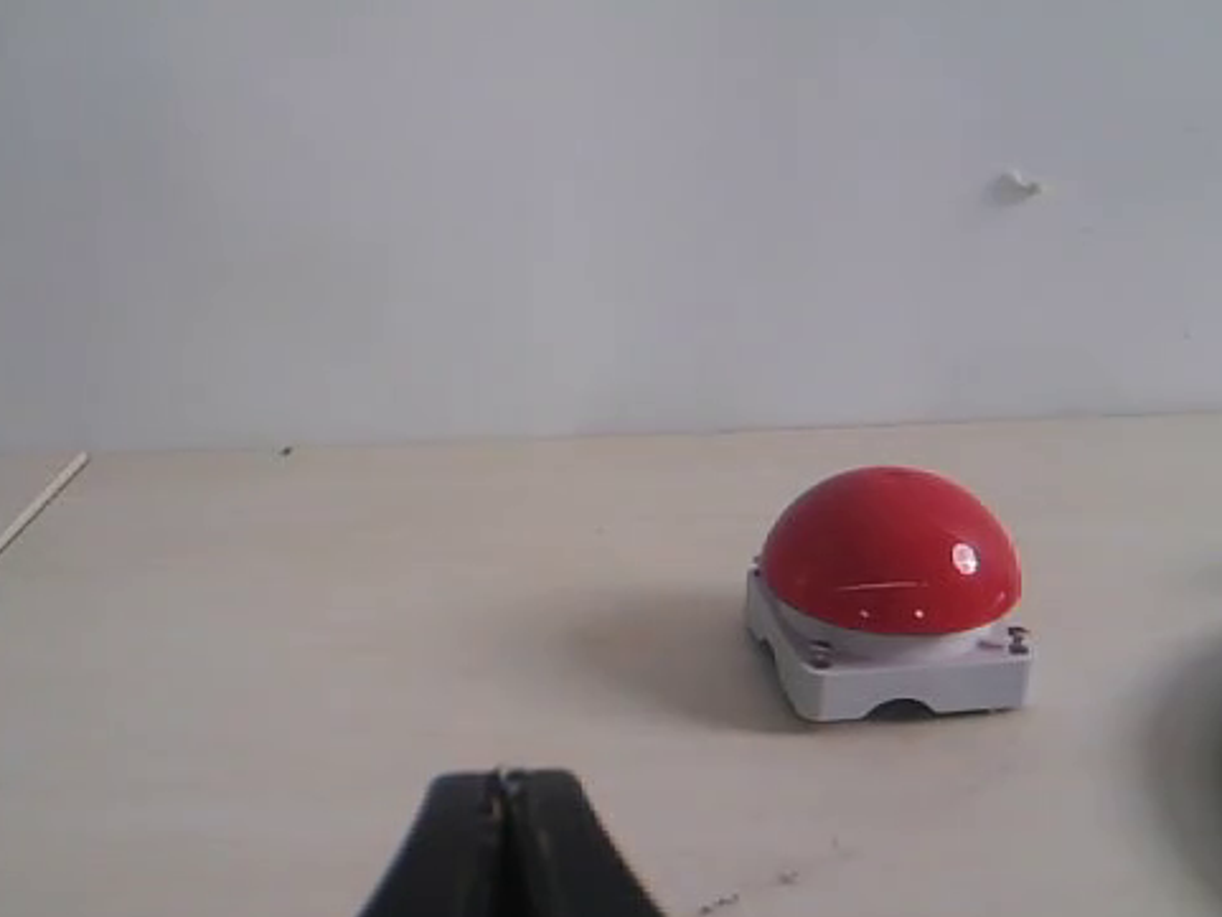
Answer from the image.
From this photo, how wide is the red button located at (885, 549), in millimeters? 88
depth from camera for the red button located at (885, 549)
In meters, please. 0.443
